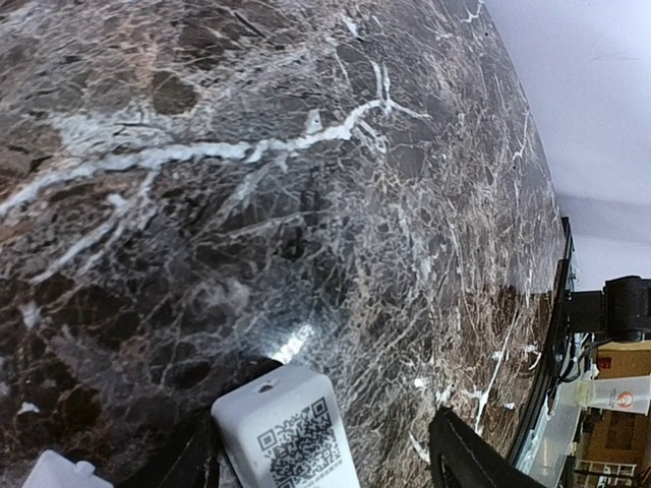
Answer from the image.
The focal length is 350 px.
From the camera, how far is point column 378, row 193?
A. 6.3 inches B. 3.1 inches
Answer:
A
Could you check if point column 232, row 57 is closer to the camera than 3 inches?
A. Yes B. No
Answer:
B
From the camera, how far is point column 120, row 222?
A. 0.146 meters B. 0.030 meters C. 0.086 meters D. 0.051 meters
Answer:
C
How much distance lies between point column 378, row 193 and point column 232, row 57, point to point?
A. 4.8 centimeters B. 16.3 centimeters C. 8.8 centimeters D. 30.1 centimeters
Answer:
C
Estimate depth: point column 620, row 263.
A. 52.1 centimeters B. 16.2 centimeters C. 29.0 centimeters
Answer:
A
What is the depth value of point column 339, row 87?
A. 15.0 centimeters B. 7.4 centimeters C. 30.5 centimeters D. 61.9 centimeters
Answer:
A
